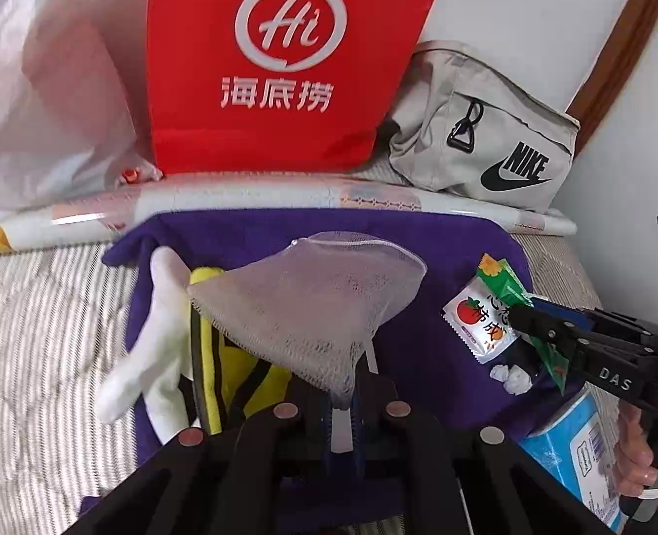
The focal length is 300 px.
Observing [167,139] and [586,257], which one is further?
[586,257]

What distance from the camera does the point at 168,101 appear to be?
0.663ft

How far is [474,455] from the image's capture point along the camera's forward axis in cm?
6.0

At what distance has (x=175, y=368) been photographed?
12.6 cm

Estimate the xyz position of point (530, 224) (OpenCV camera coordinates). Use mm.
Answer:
(279, -61, 353)

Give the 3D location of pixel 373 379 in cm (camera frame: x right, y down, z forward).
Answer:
(1.4, 3.5, 9.1)

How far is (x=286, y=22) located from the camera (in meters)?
0.171

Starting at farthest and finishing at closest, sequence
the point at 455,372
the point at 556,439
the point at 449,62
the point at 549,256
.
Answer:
1. the point at 549,256
2. the point at 449,62
3. the point at 455,372
4. the point at 556,439

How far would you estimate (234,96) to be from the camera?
21.6 centimetres

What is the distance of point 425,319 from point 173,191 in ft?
0.741

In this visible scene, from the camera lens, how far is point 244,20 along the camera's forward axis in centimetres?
16.2

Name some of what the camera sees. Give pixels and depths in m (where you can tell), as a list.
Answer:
- red paper bag (284,54): 0.195 m
- white plastic shopping bag (37,94)
- yellow-and-black cloth (230,365): 0.124 m
- white glove (156,326): 0.119 m
- white mesh pouch (314,311)
- tomato sachet (477,326): 0.228 m

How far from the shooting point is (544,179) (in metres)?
0.337

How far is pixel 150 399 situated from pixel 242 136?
0.225m

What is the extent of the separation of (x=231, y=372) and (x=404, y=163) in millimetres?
301

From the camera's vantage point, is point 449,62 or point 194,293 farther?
point 449,62

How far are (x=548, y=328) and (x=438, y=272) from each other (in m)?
0.126

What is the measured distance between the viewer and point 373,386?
8.8 centimetres
